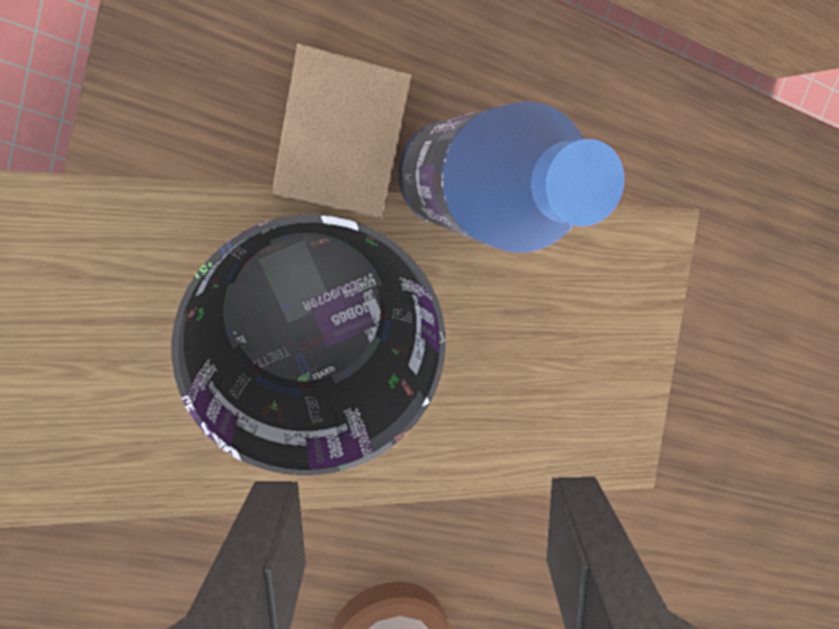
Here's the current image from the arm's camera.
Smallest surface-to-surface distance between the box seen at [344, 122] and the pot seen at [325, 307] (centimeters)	1.2
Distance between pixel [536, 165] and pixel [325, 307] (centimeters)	20.0
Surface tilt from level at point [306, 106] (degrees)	0
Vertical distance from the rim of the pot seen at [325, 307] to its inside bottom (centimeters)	9.0
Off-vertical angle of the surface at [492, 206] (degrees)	28
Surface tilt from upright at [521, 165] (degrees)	28
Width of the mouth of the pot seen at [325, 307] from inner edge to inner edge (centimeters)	12.7
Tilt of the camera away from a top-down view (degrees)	19
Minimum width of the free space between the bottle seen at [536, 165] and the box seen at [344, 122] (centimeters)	0.6
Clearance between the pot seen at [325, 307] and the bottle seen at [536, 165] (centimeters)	2.6
